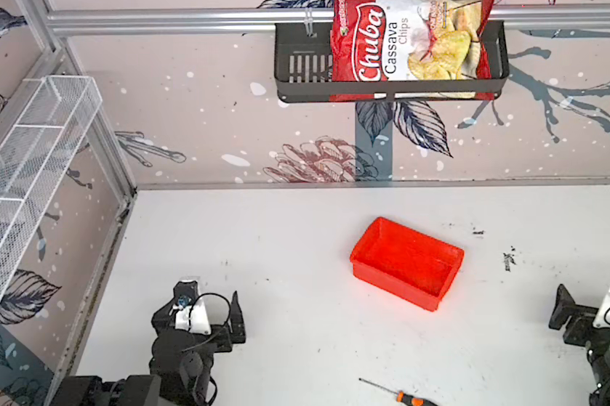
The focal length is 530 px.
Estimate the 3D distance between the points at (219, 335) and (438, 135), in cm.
66.1
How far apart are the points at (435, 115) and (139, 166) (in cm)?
68.7
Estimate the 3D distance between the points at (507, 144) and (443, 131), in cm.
15.2
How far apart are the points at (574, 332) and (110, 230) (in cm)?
99.5
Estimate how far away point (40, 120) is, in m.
0.900
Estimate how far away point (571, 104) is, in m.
1.126
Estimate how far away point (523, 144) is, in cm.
120.7
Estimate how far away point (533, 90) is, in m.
1.100
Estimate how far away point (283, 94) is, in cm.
93.9
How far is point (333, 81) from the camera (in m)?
0.934
